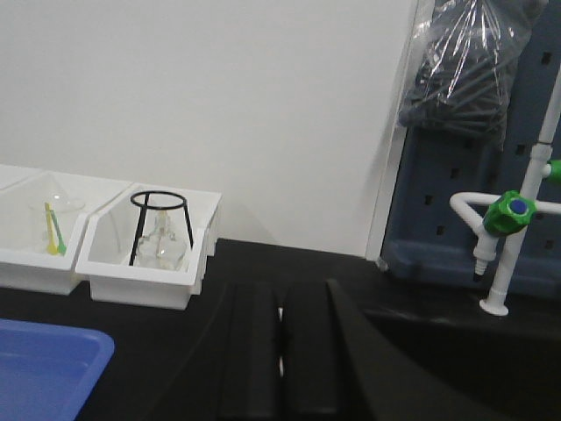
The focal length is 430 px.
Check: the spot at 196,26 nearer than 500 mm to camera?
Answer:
no
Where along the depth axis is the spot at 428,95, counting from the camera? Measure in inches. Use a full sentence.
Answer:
The depth of the spot at 428,95 is 26.9 in.
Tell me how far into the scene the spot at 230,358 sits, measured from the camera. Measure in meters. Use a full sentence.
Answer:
Measured from the camera, the spot at 230,358 is 0.084 m away.
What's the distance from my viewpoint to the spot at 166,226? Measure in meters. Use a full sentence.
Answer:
From where the picture was taken, the spot at 166,226 is about 0.662 m away.
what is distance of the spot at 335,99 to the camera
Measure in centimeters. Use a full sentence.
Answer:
The z-distance from the camera to the spot at 335,99 is 77.7 cm.
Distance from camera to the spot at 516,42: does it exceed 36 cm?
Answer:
yes
